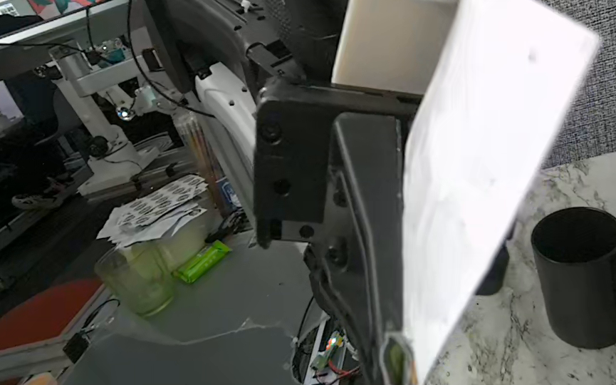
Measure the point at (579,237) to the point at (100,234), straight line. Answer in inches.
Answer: roughly 30.8 inches
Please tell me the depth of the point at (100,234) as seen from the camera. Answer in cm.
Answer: roughly 92.9 centimetres
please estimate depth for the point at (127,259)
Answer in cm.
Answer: roughly 83.2 centimetres
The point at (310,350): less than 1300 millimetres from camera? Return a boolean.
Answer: true
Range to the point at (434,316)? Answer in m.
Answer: roughly 0.090 metres
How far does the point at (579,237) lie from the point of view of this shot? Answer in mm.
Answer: roughly 442 millimetres
